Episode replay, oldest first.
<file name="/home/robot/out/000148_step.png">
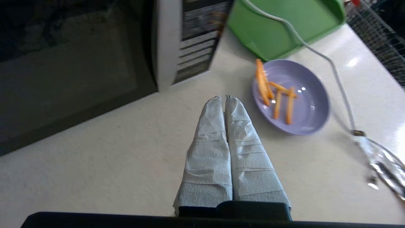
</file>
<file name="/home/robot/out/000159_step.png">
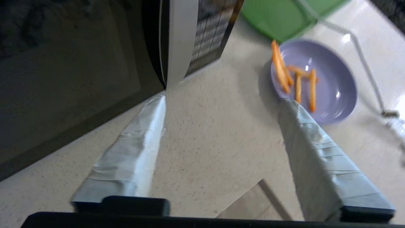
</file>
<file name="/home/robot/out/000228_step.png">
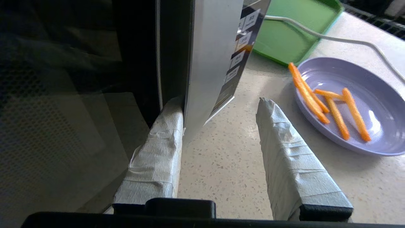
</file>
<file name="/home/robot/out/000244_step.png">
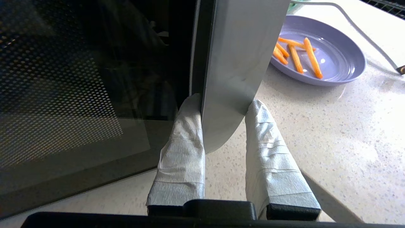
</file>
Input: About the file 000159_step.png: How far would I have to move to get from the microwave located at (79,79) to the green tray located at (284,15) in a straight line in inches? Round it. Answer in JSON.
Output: {"result_in": 18}
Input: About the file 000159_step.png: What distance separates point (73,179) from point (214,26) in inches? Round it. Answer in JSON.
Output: {"result_in": 11}
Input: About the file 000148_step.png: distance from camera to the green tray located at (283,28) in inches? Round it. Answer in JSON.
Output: {"result_in": 22}
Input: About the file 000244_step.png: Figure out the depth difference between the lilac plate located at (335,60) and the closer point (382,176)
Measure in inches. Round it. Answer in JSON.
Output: {"result_in": 5}
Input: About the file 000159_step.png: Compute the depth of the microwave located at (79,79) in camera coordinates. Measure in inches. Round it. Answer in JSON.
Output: {"result_in": 8}
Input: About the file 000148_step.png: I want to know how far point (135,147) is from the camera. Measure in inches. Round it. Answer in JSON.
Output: {"result_in": 15}
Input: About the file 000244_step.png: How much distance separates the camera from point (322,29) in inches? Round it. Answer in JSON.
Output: {"result_in": 16}
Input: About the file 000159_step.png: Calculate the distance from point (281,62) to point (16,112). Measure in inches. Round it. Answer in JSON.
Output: {"result_in": 16}
